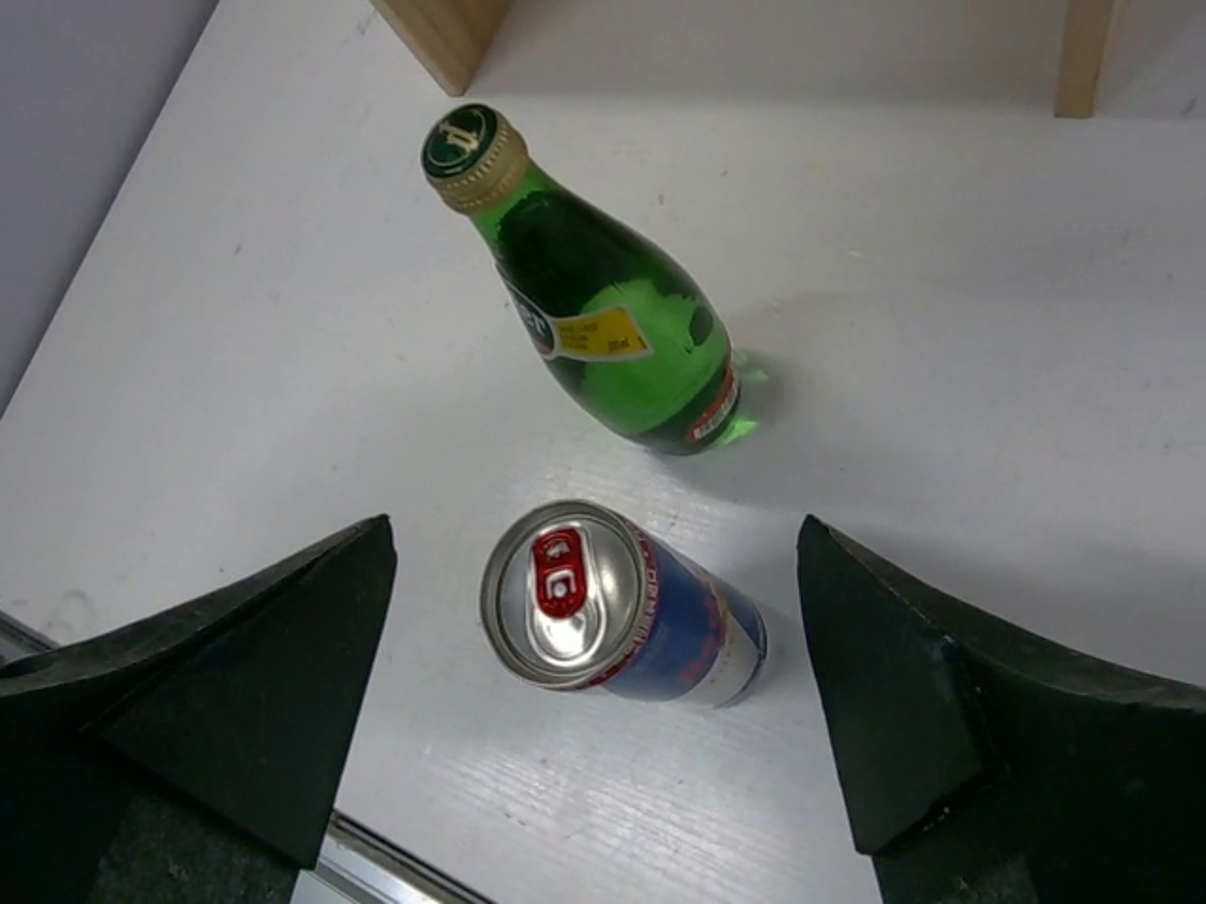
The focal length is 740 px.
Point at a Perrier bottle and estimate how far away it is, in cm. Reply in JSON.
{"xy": [626, 330], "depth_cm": 25.7}
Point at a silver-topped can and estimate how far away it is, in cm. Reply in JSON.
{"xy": [592, 603], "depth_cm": 19.5}
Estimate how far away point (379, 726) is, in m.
0.372
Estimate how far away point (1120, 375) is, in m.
0.282
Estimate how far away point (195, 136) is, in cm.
66.8
